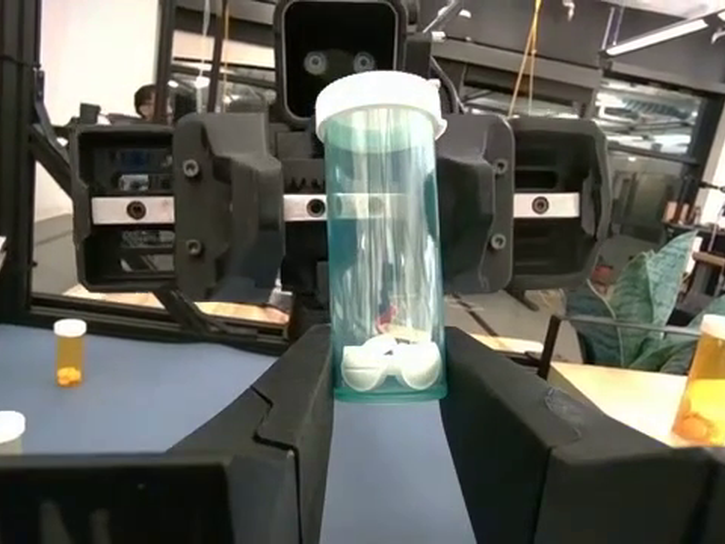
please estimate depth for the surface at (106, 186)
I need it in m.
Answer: 0.163 meters or so.
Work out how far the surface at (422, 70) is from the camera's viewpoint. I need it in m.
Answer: 0.192 meters, roughly.
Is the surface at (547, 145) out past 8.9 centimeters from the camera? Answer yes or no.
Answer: yes
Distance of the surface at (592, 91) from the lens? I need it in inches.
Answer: That's 168.5 inches.
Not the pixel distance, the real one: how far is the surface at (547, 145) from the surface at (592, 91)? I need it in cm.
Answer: Somewhere around 478.4 centimeters.
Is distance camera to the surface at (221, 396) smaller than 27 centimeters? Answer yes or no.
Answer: no
